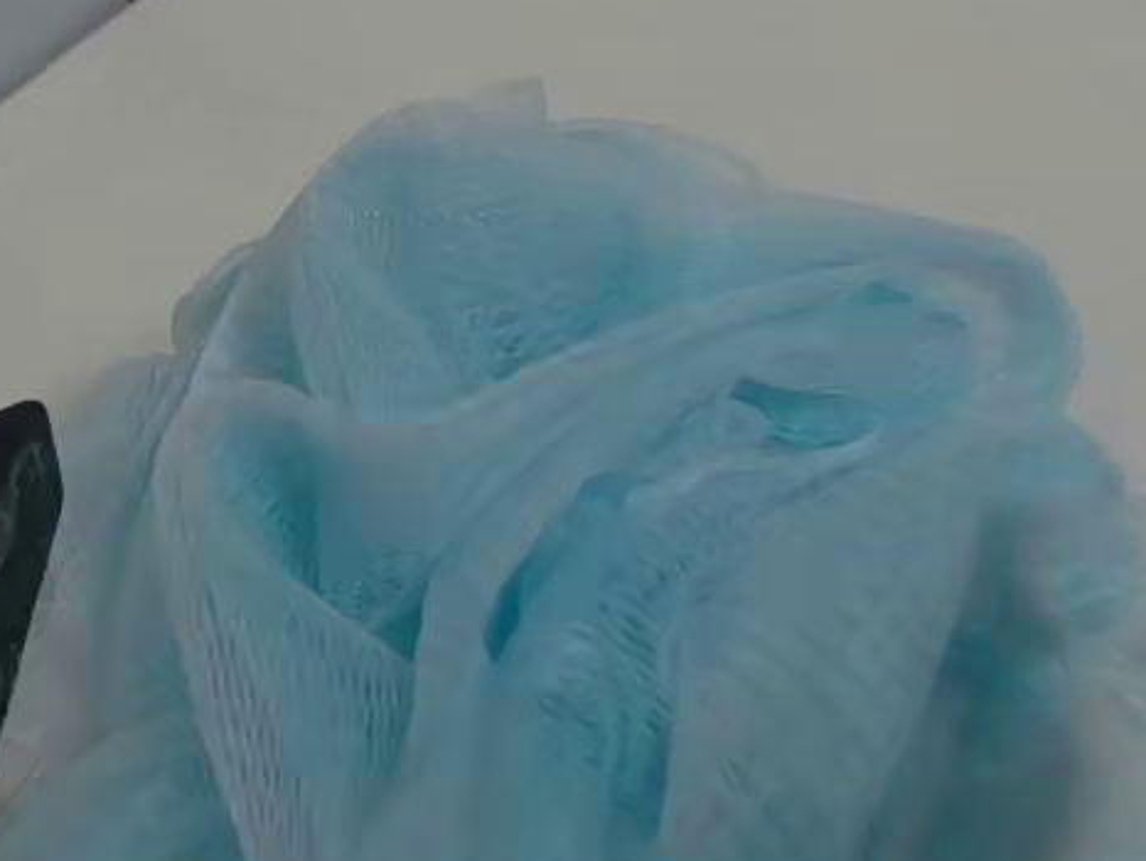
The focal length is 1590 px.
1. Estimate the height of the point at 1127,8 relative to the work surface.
Measured up from the work surface, the point at 1127,8 is at 0.0 centimeters.
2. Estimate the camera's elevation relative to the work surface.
The lens's height over the work surface is 24.4 centimeters.
